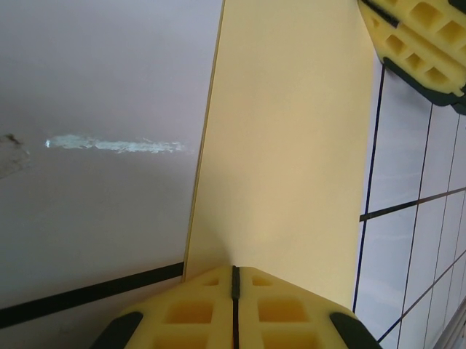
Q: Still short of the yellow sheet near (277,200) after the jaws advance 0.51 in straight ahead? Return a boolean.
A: True
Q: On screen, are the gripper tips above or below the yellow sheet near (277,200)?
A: Below.
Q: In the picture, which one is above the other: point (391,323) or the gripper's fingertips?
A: The gripper's fingertips.
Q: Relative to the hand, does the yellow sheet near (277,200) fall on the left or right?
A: Right.
